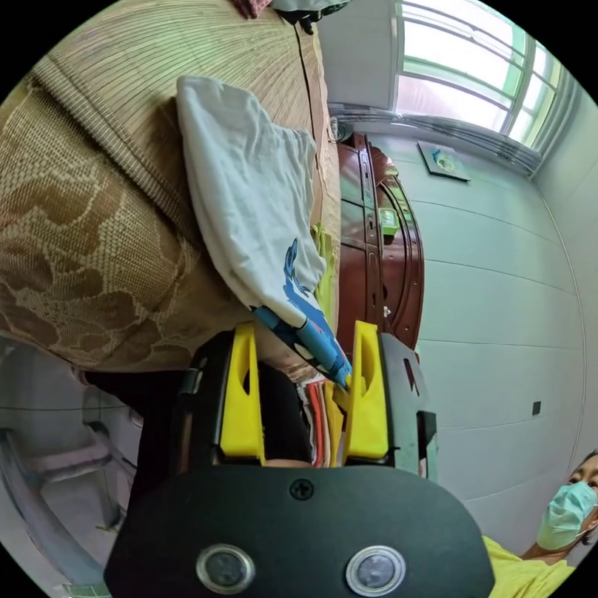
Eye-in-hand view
What distance is the surface at (469, 221) from the camera at?
1.69 m

What distance is the surface at (462, 462) from the camera at?
1.04 m

What distance is the surface at (450, 443) from the camera at?
1.13 m

What distance is the surface at (365, 290) from the camera at?
1.31 m

What distance is the surface at (468, 362) from the camera at?
1.31 m

What distance is the surface at (476, 214) from the camera at?
1.70 m

What is the Euclidean distance between the surface at (365, 290) and the surface at (476, 214)?
1.80 m

Can you tell how far the surface at (363, 231) is from the camera?
1.46 m

